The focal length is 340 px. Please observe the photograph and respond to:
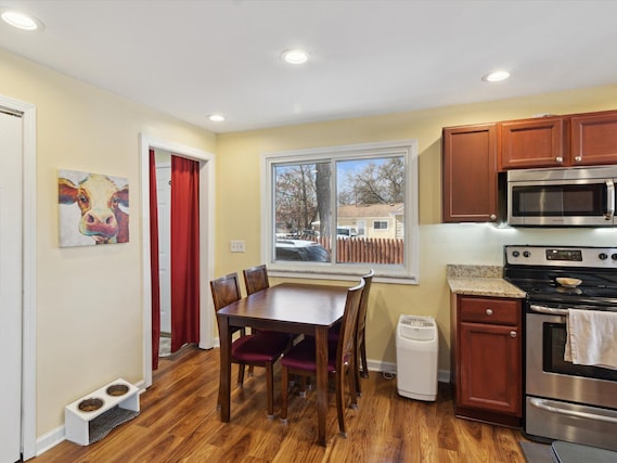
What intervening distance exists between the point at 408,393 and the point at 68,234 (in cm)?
281

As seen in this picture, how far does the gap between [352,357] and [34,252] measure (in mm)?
2296

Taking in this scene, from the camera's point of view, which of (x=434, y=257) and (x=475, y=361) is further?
(x=434, y=257)

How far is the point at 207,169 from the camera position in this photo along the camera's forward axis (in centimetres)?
376

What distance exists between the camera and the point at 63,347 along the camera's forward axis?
7.42 ft

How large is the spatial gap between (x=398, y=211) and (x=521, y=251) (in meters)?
1.06

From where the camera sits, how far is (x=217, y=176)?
3905 millimetres

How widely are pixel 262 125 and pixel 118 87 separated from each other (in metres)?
1.43

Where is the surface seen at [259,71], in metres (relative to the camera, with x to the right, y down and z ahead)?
(-0.34, -1.11, 2.34)

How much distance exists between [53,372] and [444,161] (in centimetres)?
328

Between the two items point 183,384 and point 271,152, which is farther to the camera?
point 271,152

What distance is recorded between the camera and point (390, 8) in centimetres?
168

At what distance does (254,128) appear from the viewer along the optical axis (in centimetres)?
373

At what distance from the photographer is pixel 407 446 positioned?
220 centimetres

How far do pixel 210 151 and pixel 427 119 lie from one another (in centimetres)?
231

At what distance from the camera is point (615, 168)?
95.7 inches

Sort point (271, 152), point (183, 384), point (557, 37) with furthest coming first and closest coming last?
point (271, 152)
point (183, 384)
point (557, 37)

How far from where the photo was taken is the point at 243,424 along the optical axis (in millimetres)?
2412

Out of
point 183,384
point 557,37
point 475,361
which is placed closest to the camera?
point 557,37

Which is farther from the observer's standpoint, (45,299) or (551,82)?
(551,82)

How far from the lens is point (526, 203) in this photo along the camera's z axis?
8.60 ft

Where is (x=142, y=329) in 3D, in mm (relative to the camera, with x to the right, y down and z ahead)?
(-1444, 848, 2902)

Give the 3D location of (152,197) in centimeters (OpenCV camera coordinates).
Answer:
(-151, -32, 322)
